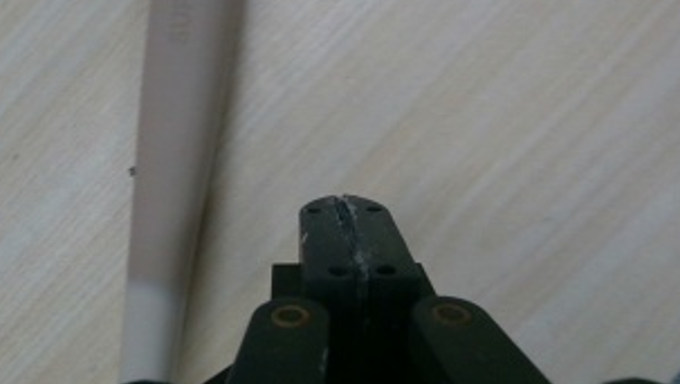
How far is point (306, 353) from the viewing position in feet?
0.20

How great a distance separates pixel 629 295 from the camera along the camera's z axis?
0.15 metres

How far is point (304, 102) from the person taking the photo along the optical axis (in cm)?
14.5

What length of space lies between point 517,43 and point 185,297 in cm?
12.3

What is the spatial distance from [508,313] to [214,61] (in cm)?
11.3

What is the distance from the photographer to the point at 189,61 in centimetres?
13.6

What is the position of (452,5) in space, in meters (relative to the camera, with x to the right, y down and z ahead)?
(0.033, -0.056, 0.150)

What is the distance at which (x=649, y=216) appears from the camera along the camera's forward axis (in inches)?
5.97

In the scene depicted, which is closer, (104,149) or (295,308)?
(295,308)

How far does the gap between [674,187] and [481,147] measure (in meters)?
0.06

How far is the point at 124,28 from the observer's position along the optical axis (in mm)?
141

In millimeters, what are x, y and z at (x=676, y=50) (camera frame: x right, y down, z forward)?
(100, -42, 155)

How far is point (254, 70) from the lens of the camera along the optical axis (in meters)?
0.14

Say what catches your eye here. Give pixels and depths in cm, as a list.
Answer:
- handle (176, 102): 13.3 cm

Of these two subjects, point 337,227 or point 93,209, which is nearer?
point 337,227

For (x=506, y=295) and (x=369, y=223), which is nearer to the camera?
(x=369, y=223)

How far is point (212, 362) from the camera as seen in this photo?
140mm

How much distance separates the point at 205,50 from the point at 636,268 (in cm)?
14.1
